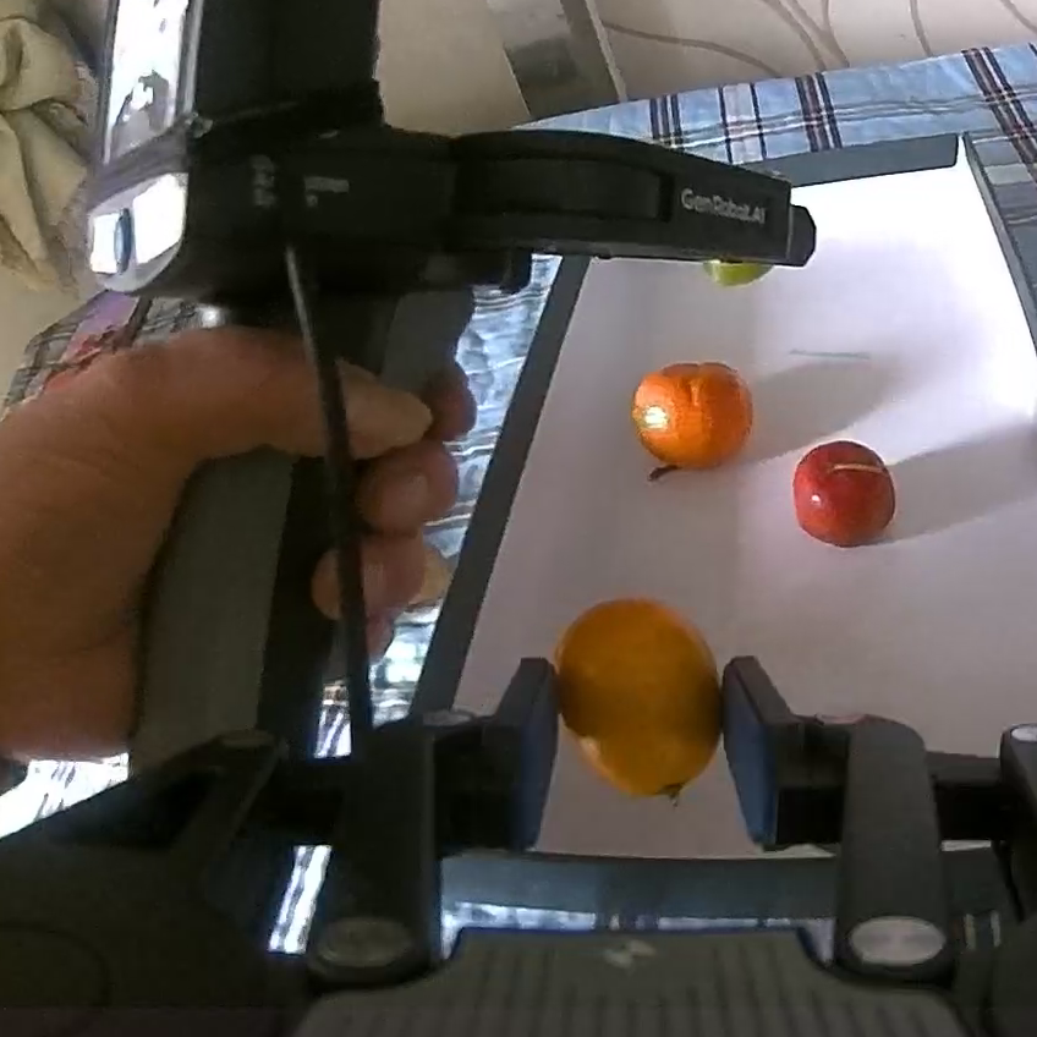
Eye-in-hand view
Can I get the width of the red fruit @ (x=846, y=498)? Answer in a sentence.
The red fruit @ (x=846, y=498) has a width of 29 mm.

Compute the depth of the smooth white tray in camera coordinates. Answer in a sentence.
The depth of the smooth white tray is 236 mm.

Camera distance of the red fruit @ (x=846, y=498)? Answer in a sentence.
Looking through the camera, the red fruit @ (x=846, y=498) is about 250 mm away.

